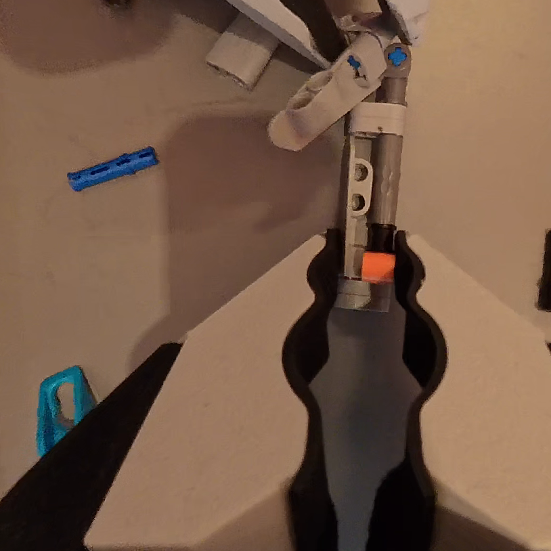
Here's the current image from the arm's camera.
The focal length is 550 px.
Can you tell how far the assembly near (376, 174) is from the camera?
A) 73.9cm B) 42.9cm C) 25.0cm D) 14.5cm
D
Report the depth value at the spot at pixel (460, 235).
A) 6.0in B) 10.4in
A
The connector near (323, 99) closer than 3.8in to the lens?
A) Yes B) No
B
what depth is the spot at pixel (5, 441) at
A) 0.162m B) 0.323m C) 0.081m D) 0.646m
A
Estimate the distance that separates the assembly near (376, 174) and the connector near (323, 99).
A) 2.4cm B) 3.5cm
A
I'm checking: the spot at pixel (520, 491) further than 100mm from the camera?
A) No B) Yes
A
